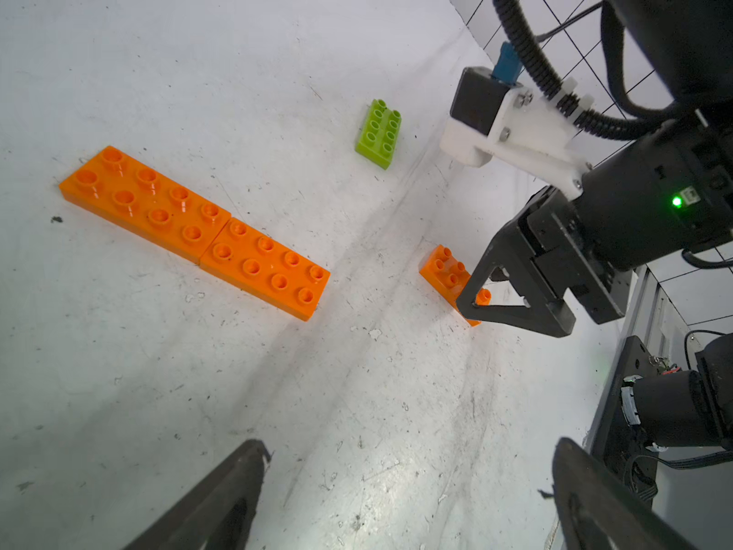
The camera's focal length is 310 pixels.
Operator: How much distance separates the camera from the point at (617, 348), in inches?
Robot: 13.1
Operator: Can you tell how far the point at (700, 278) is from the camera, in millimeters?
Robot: 415
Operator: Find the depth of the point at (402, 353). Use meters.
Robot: 0.207
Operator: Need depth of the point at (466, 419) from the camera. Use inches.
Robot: 8.3
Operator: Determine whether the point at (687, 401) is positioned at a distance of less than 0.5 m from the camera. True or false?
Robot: True
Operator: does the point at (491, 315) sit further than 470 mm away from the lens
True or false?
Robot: False
